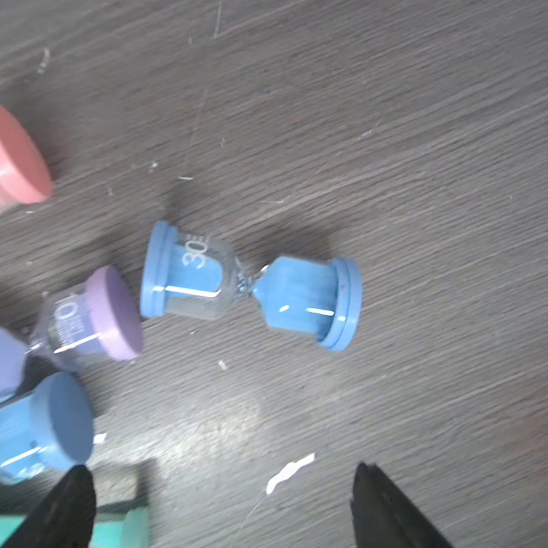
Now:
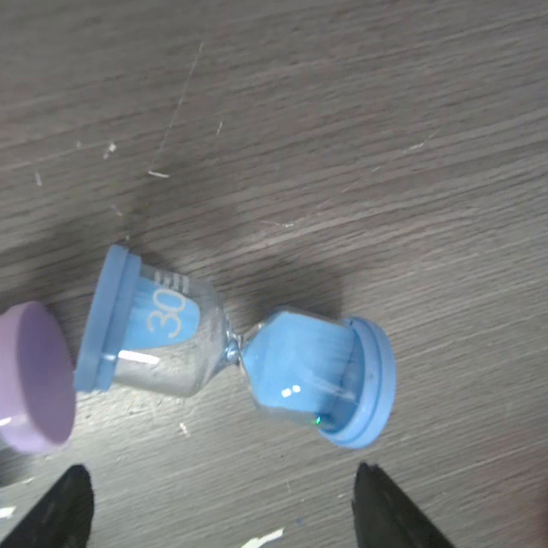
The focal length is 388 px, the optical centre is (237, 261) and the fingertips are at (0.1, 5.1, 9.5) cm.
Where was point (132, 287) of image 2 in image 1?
[172, 243]
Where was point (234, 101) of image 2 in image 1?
[230, 123]
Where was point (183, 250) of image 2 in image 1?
[207, 228]
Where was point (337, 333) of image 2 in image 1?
[321, 270]
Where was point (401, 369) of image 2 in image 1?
[389, 304]
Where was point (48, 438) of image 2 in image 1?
[131, 348]
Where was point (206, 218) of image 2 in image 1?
[220, 204]
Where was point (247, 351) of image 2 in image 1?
[254, 285]
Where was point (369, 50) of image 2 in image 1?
[318, 75]
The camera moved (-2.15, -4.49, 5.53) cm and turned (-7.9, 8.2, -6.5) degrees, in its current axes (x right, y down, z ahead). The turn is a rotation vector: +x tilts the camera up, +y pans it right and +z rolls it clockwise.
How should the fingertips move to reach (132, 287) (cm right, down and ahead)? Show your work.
Same point in image 1: (172, 243)
Lens distortion: small
With the camera's turn undone = (172, 243) rotated by (7.9, -8.2, 6.5) degrees = (117, 176)
Disparity in y = 176 − 287 = -111 px
Pixels from centre = 176 − 261 = -85 px
Depth = (focal length × move down − pixels from centre × move ahead) / disparity = (388 × (-4.49) − (-85) × 5.53) / (-111) = (-1742.12 − (-470.05)) / (-111) = -1272.07 / (-111) = 11.5 cm
Right of the camera = (x − centre x) × depth / focal length = (132 − 237) × 11.5 / 388 = -3.1 cm
Down from the camera = (y − centre y) × depth / focal length = (287 − 261) × 11.5 / 388 = 0.8 cm
From the fingertips = (right, down, depth) − fingertips = (-3.1, 0.8, 11.5) − (0.1, 5.1, 9.5) = (-3.2, -4.3, 2.0) cm
Is that point where the fingertips would close? no
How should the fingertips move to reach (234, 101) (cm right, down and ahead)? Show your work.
Same point in image 1: (230, 123)
Lens distortion: small
With the camera's turn undone = (230, 123) rotated by (7.9, -8.2, 6.5) degrees = (192, 54)
Disparity in y = 54 − 101 = -47 px
Pixels from centre = 54 − 261 = -207 px
Depth = (focal length × move down − pixels from centre × move ahead) / disparity = (388 × (-4.49) − (-207) × 5.53) / (-47) = (-1742.12 − (-1144.71)) / (-47) = -597.41 / (-47) = 12.7 cm
Right of the camera ≈ -0.1 cm
Down from the camera ≈ -4.9 cm
From the fingertips = (right, down, depth) − fingertips = (-0.1, -4.9, 12.7) − (0.1, 5.1, 9.5) = (-0.2, -10.0, 3.2) cm
Is that point where the fingertips would close? no
